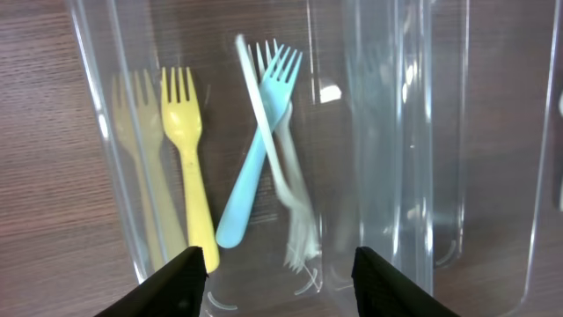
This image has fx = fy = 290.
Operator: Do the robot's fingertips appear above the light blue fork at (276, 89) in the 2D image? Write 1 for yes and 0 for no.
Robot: 0.
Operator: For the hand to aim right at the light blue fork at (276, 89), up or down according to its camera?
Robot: Up, as the camera sees it.
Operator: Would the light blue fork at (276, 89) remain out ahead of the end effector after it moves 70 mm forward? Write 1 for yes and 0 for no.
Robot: 1
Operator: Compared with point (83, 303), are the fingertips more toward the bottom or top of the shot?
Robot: The fingertips are nearer the top of the shot than point (83, 303).
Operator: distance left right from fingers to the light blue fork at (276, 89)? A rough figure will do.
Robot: It comes to 4 mm to the left.
